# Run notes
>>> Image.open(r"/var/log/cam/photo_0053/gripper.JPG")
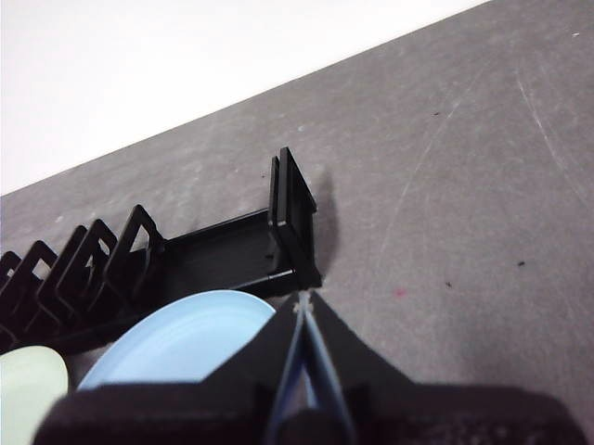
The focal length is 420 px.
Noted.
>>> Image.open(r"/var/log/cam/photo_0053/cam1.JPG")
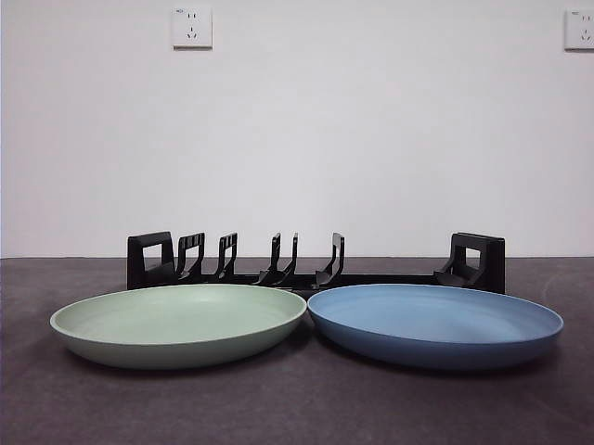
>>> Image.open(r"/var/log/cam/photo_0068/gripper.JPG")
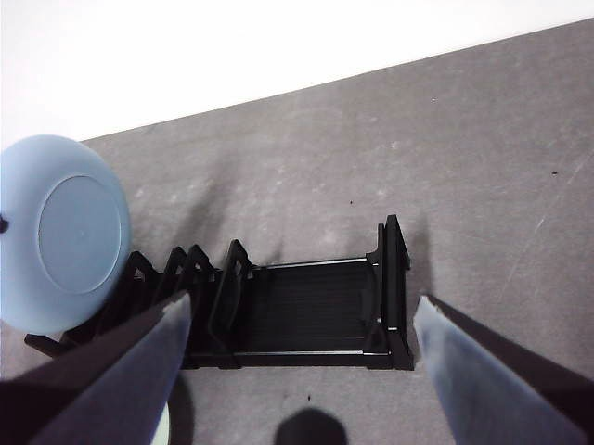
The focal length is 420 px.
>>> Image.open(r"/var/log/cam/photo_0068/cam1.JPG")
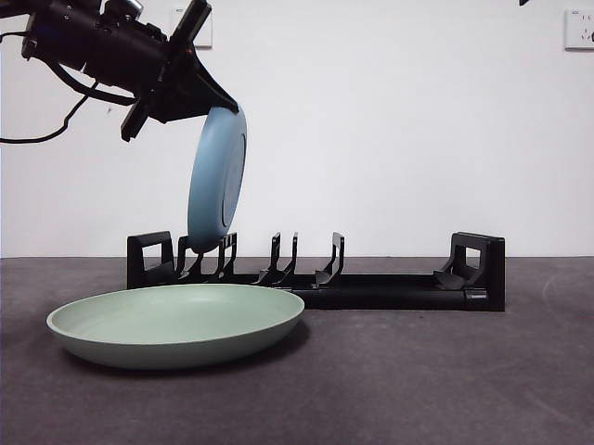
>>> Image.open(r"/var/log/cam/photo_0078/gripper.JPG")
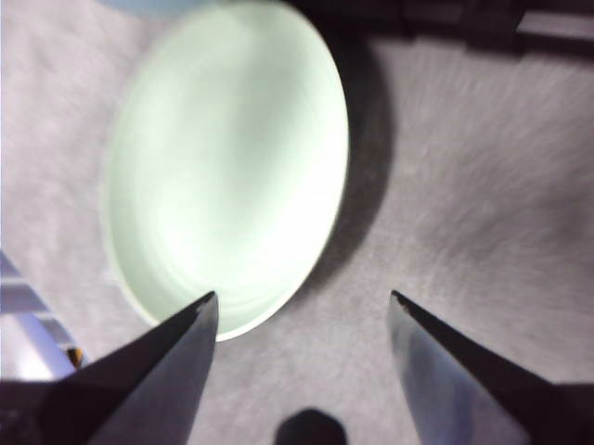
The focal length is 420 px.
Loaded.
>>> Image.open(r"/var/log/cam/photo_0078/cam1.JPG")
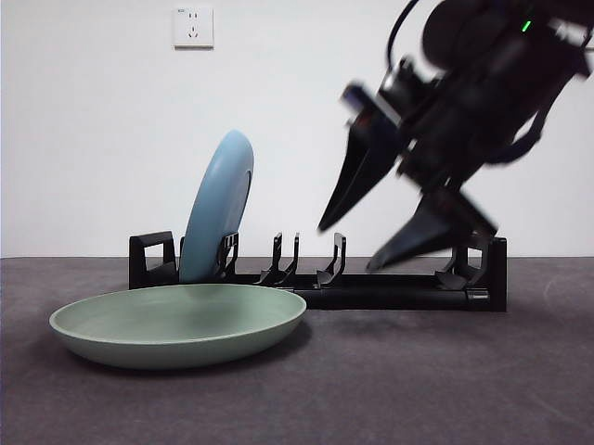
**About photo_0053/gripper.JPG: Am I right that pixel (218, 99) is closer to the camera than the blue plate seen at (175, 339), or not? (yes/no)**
No.

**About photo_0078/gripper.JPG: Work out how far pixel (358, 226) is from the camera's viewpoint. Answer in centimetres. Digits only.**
21.5

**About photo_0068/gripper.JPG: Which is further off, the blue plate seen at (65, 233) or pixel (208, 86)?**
pixel (208, 86)

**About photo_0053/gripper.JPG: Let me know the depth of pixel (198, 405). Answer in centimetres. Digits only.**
5.4

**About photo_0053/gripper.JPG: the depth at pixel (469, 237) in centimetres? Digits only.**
34.1

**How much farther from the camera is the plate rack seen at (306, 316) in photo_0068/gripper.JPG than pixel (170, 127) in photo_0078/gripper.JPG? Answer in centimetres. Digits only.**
14.1

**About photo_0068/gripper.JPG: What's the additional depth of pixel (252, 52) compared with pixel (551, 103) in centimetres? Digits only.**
18.2

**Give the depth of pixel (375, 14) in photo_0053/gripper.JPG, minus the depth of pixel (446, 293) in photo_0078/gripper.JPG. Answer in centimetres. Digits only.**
50.7

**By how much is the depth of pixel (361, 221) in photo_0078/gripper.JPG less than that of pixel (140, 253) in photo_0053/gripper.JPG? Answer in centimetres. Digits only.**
22.9

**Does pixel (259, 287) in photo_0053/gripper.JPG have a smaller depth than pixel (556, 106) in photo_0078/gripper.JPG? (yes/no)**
No.

